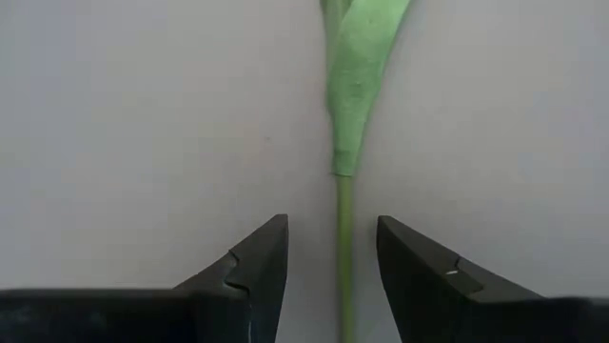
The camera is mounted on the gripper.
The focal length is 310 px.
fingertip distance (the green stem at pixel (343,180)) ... 16 millimetres
